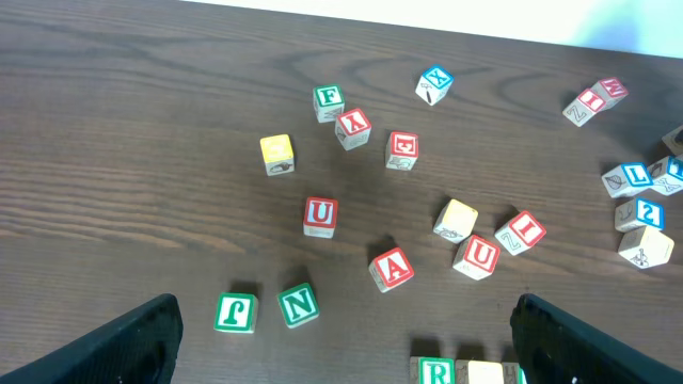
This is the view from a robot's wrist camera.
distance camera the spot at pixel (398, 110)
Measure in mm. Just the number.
436
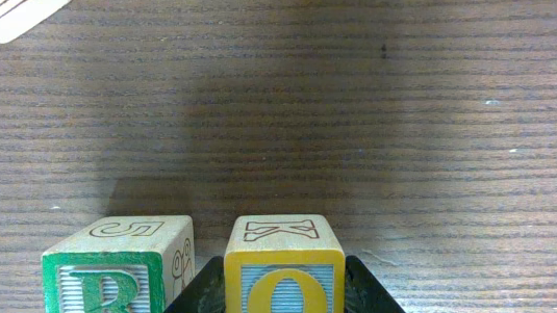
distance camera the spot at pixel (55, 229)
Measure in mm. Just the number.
111
